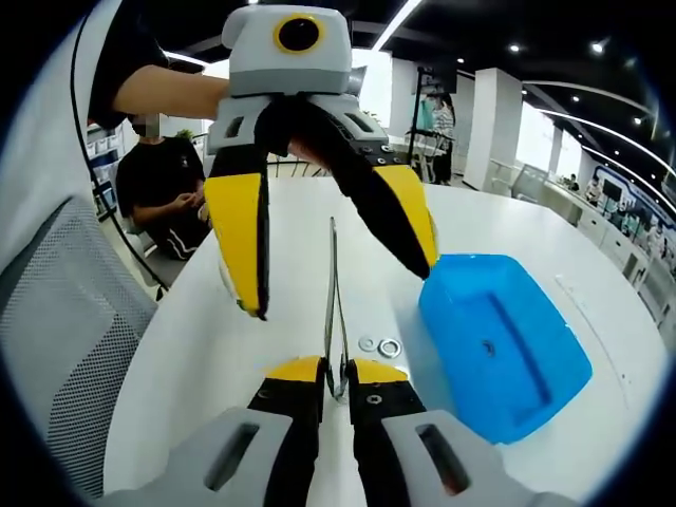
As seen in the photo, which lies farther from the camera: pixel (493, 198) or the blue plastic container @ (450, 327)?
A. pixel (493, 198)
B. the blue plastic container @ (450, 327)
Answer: A.
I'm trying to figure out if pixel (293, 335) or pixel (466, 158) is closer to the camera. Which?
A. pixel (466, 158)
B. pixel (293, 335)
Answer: B.
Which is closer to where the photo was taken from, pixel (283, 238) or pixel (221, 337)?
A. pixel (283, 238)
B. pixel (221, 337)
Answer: B.
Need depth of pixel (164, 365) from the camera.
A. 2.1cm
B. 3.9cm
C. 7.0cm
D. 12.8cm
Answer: D.
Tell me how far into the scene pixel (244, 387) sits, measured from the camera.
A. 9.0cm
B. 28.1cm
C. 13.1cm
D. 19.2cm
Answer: C.
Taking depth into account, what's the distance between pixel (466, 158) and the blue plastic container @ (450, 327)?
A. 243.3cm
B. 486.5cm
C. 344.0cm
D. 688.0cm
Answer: B.
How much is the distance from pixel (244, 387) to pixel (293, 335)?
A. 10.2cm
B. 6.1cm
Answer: B.
